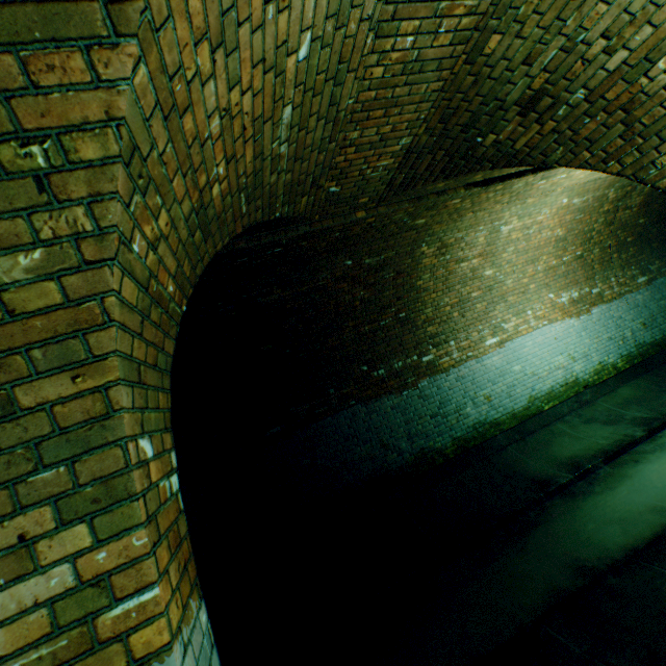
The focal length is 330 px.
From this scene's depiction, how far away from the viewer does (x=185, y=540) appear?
144 cm

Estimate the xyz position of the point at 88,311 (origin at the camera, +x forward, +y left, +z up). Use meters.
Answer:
(1.05, 0.77, 0.07)

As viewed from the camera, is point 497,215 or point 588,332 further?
point 588,332

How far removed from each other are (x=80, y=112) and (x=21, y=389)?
83 centimetres

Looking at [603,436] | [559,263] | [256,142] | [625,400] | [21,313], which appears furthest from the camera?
[559,263]

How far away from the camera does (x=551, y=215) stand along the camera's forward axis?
710 cm

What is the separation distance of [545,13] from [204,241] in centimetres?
276

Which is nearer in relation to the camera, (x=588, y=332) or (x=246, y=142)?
(x=246, y=142)

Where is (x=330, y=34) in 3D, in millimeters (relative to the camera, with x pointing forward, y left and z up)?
(1881, 15, 1684)

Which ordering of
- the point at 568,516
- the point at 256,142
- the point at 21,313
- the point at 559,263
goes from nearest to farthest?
the point at 21,313 → the point at 256,142 → the point at 568,516 → the point at 559,263

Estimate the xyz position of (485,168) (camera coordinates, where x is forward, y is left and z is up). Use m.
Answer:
(3.63, -1.66, 1.80)

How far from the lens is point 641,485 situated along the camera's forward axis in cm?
475

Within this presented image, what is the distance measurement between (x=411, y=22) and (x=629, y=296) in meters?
9.56

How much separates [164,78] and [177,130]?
0.21 m

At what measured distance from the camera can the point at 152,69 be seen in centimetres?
104

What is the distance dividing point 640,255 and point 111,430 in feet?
39.1

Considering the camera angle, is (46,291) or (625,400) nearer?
(46,291)

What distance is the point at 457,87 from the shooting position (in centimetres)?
276

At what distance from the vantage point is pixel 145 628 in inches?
40.8

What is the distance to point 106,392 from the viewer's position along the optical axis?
1079 mm

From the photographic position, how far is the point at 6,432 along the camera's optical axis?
1004mm

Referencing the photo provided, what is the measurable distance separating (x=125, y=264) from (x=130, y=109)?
0.47 meters

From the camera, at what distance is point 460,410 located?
685 centimetres
